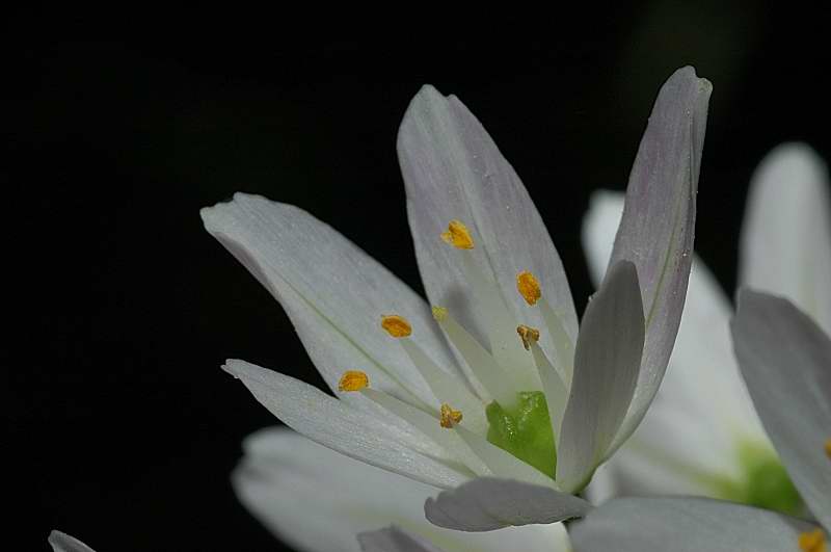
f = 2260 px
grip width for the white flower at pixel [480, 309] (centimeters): 1.4
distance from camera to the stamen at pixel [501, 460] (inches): 2.5
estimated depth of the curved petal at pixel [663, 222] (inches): 2.5
